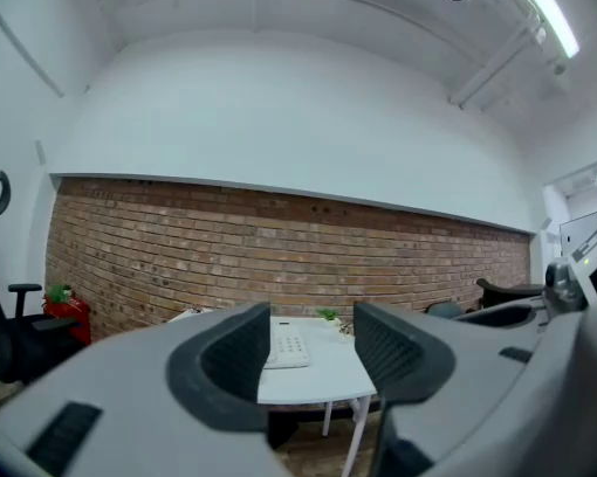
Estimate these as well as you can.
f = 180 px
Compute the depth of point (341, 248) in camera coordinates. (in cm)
100.1 centimeters
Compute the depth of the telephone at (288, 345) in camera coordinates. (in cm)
53.8 centimeters
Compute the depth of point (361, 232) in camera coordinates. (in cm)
102.7 centimeters
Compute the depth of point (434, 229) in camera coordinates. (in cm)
109.7 centimeters
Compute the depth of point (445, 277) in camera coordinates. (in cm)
106.7 centimeters
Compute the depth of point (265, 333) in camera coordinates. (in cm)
10.2 centimeters
